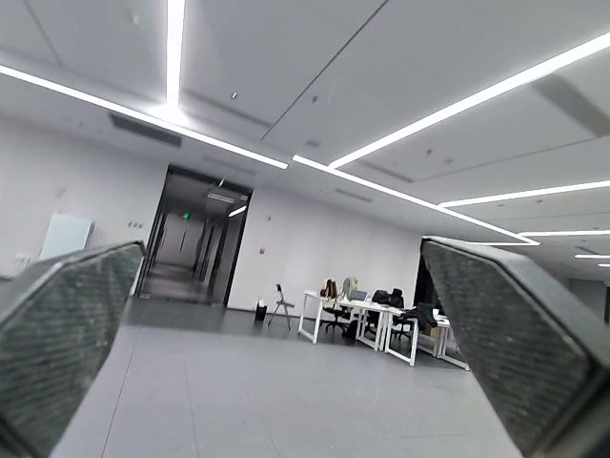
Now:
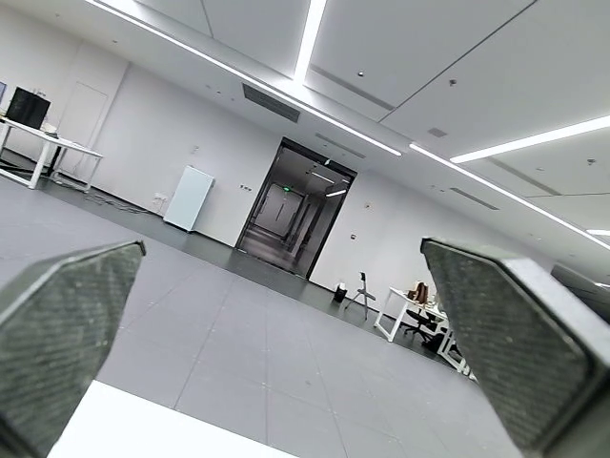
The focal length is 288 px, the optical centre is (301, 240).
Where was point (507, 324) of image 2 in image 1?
on the gripper
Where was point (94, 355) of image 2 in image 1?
on the gripper
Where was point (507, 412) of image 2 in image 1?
on the gripper
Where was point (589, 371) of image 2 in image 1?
on the gripper
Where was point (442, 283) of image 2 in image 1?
on the gripper
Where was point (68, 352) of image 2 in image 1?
on the gripper
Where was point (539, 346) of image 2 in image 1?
on the gripper
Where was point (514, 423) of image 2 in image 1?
on the gripper
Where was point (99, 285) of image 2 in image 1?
on the gripper
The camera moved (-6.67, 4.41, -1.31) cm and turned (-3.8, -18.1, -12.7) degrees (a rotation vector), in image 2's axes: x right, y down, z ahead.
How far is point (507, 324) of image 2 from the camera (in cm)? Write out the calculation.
In image 1: it moves with the camera, so can't triangulate
Depth ≈ 6.0 cm
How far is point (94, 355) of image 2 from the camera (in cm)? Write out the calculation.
In image 1: it moves with the camera, so can't triangulate
Depth ≈ 7.1 cm
